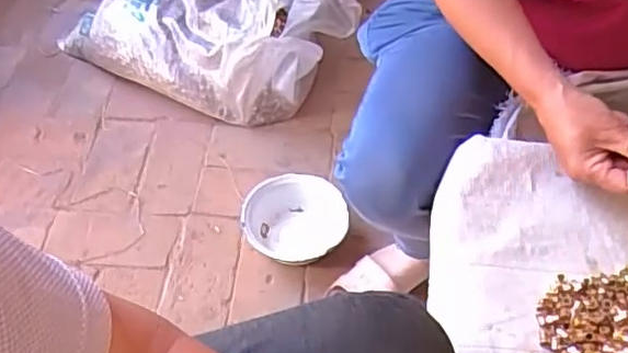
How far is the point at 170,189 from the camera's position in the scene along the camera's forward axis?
1121 mm

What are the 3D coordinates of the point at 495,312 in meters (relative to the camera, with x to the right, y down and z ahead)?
(0.153, 0.115, 0.525)

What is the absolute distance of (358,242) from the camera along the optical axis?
1.04 metres

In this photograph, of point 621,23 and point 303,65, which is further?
point 303,65

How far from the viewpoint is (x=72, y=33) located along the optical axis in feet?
4.25

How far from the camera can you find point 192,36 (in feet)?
3.87

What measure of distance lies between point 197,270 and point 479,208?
22.20 inches

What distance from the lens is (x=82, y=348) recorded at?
1.010 feet

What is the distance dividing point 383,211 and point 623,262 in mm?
235

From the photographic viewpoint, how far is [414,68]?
2.310 feet

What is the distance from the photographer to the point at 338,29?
4.123 feet

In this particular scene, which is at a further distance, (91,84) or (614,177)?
(91,84)

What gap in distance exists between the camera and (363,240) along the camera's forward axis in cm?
103.7

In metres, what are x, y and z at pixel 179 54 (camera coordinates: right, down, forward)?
(-0.254, -0.229, 1.182)

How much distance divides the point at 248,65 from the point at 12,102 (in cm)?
51.0

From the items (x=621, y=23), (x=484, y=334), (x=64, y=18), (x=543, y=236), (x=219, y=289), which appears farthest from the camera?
(x=64, y=18)

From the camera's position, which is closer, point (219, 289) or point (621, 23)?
point (621, 23)

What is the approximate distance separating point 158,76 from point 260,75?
0.19m

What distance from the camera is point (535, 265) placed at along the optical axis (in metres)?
0.56

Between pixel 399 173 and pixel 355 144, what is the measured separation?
0.06 meters

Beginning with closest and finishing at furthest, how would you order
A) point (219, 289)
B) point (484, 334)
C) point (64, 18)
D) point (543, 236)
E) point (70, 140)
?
point (484, 334), point (543, 236), point (219, 289), point (70, 140), point (64, 18)

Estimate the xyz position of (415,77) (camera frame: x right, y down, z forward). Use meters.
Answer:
(0.111, -0.108, 0.695)

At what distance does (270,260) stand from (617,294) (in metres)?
0.60
